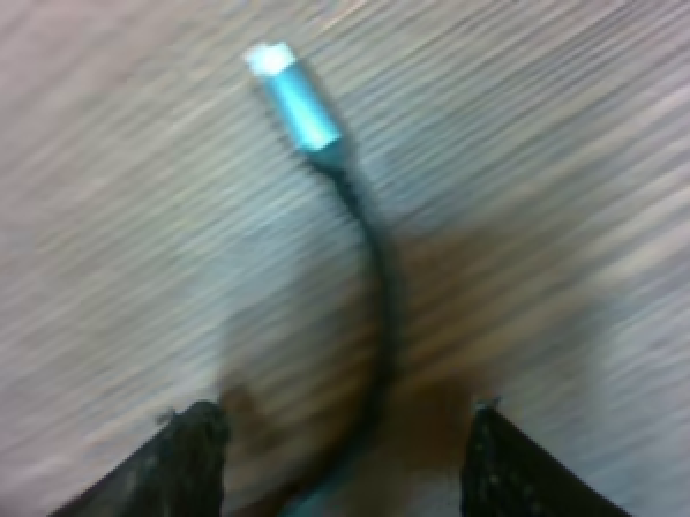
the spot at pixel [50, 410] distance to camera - 0.110 meters
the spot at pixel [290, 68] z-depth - 0.103 meters
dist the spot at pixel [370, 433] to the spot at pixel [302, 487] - 0.019 meters
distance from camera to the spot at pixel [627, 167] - 0.096 meters
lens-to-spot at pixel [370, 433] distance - 0.101 meters
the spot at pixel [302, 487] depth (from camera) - 0.103 meters
